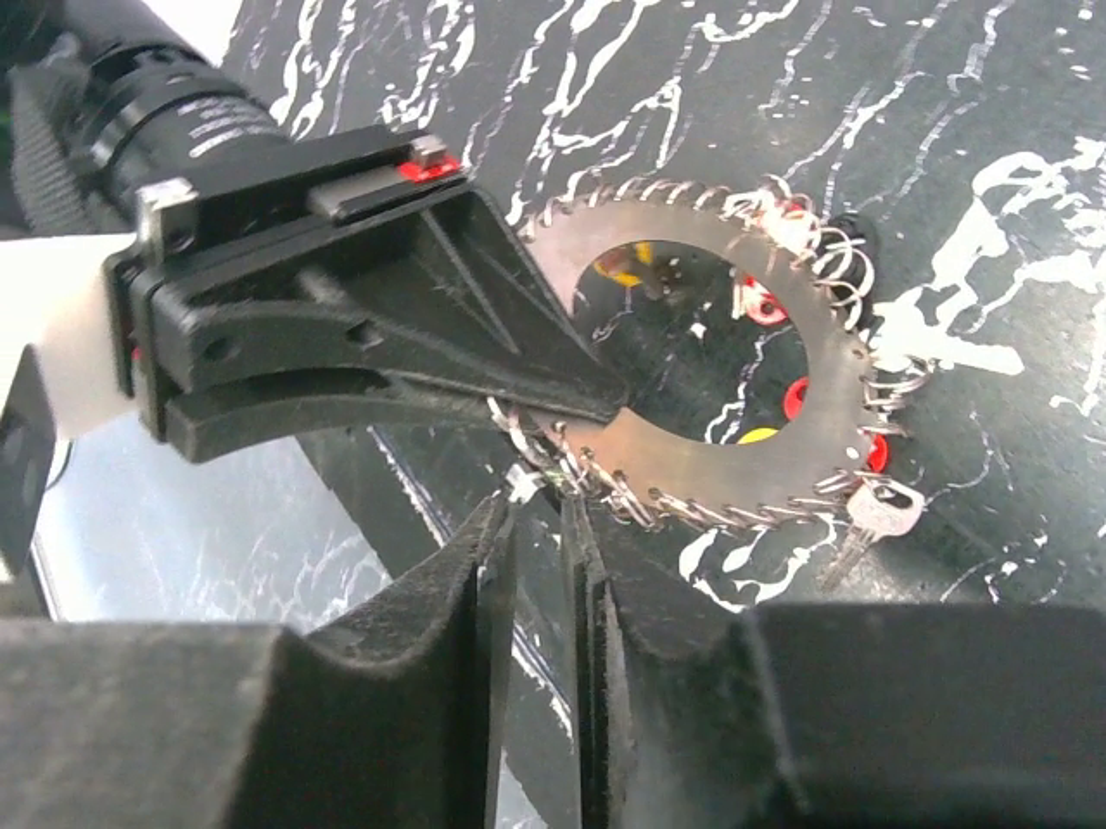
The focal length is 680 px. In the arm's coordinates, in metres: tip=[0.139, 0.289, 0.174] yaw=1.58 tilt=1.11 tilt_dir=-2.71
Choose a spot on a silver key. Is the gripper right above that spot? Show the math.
Silver key: pixel (896, 508)
Going straight down, the gripper lands at: (655, 492)
Error right in the image: about 0.045 m
Error up in the image: about -0.007 m
Image right, in the arm's axes = (cos(yaw), sin(yaw)) = (cos(1.58), sin(1.58)) = (-0.009, 1.000)
Image up, in the arm's axes = (-sin(yaw), cos(yaw)) = (-1.000, -0.009)
Move = error right * image right + error up * image up = 0.045 * (-0.009, 1.000) + (-0.007) * (-1.000, -0.009) = (0.007, 0.045) m
Goal = tip + move = (0.139, 0.289) + (0.007, 0.045) = (0.146, 0.334) m
Distance to move = sqrt(0.007^2 + 0.045^2) = 0.046 m
Lined up (within 0.02 m)? 0.046 >= 0.02, so no
